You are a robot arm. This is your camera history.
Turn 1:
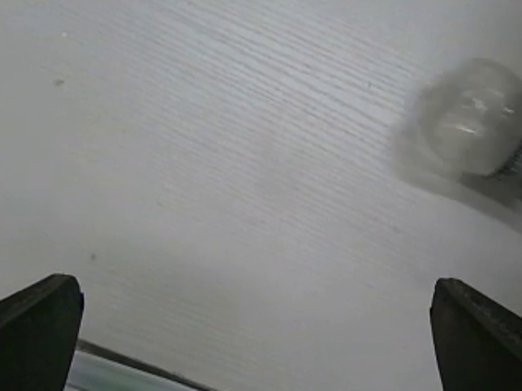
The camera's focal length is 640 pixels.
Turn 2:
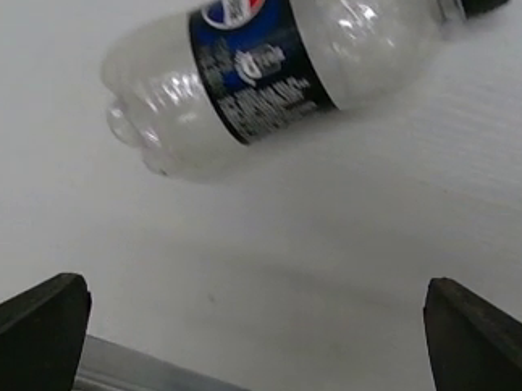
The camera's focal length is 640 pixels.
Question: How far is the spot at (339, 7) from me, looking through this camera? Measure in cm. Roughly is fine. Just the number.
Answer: 22

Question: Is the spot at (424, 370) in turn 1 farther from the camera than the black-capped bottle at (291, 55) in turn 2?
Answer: yep

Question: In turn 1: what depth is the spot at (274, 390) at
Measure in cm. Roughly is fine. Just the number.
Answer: 38

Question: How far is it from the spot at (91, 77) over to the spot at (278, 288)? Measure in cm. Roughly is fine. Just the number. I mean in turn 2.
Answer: 14

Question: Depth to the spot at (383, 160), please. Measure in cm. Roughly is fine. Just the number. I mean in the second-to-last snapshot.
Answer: 40

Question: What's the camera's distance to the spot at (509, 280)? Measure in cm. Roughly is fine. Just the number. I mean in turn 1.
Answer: 41

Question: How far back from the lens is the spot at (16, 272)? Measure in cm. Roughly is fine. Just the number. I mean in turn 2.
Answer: 36

